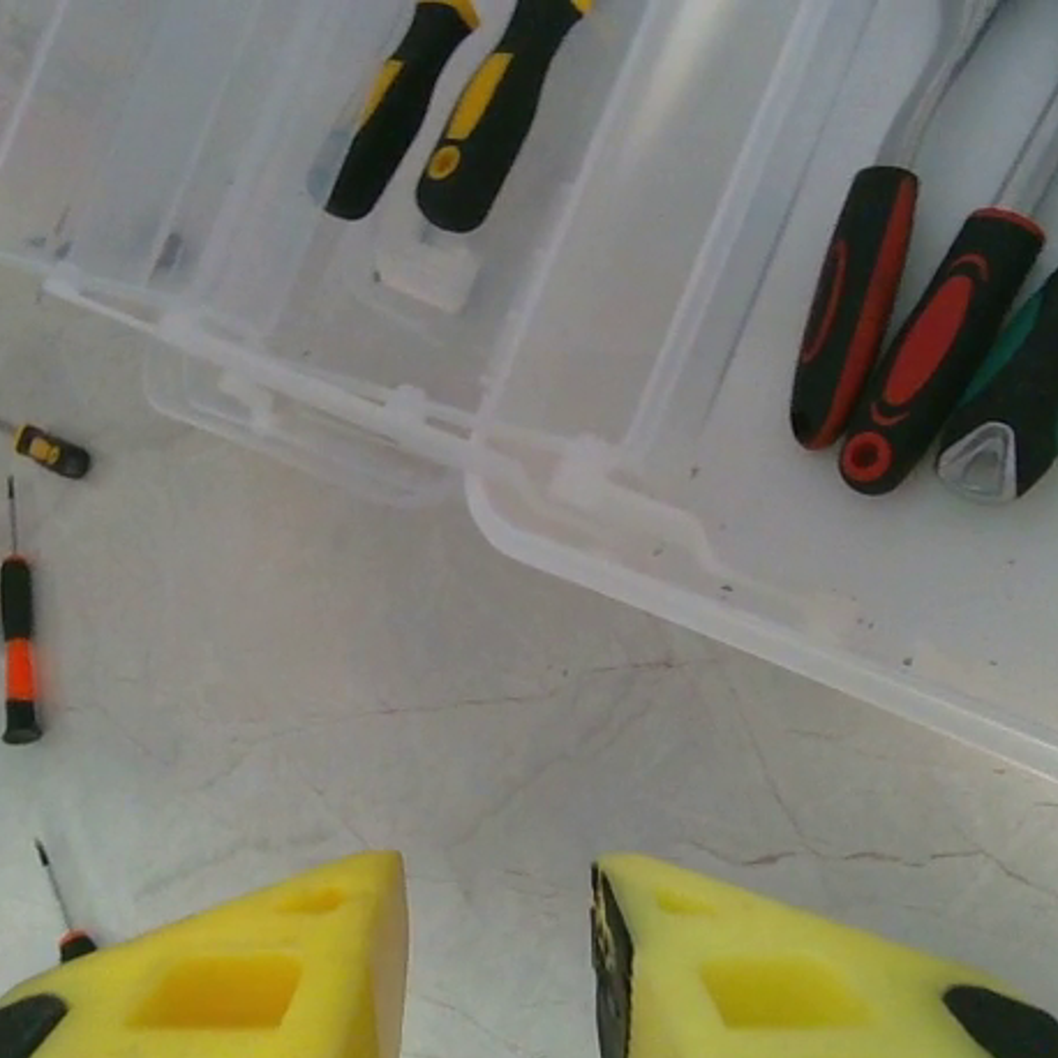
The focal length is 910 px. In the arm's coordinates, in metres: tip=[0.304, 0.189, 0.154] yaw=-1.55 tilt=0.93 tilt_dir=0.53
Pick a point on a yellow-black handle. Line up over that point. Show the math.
Yellow-black handle: pixel (486, 132)
Where the gripper would land: (844, 872)
Error right in the picture ≈ -0.033 m
Error up in the picture ≈ 0.155 m
Picture right, in the arm's axes = (cos(yaw), sin(yaw)) = (cos(-1.55), sin(-1.55)) = (0.021, -1.000)
Picture up, in the arm's axes = (-sin(yaw), cos(yaw)) = (1.000, 0.021)
Move = error right · picture right + error up · picture up = -0.033 · (0.021, -1.000) + 0.155 · (1.000, 0.021) = (0.154, 0.036) m
New position = tip + move = (0.304, 0.189) + (0.154, 0.036) = (0.458, 0.225) m
Length of the move = √(0.154² + 0.036²) = 0.158 m
Lined up already (within 0.02 m)? 0.158 ≥ 0.02, so no
